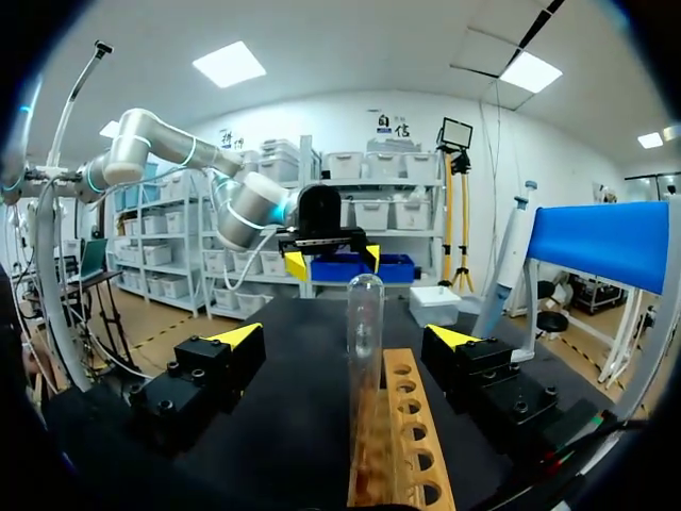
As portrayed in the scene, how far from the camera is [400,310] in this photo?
61.1cm

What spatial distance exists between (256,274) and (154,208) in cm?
237.4

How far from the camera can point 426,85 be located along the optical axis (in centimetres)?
194.2

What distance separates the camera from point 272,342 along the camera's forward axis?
0.431 meters

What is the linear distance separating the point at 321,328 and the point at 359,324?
42.8 centimetres

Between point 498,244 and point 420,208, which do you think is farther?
point 498,244

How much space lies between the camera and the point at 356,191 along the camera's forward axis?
221.1 cm

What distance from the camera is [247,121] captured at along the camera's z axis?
2.377 metres

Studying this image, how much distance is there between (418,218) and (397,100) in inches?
60.64

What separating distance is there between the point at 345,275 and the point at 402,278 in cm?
46.3

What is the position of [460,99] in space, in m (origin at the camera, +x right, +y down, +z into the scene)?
(1.415, -1.828, 2.043)

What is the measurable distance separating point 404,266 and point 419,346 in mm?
1361

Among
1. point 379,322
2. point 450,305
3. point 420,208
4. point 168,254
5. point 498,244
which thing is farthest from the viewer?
point 168,254

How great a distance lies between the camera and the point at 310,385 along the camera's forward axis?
296 millimetres

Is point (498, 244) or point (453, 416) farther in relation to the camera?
point (498, 244)

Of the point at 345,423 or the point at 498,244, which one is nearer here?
the point at 345,423

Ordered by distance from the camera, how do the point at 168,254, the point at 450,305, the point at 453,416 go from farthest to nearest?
the point at 168,254 > the point at 450,305 > the point at 453,416

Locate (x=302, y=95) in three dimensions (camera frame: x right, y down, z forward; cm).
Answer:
(-51.8, -187.8, 226.1)

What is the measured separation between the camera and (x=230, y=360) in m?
0.067

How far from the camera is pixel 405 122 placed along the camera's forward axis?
216.9cm

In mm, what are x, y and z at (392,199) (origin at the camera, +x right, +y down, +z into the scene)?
(376, -390, 1740)

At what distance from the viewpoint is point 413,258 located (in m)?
2.298

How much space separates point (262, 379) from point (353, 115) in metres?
2.587
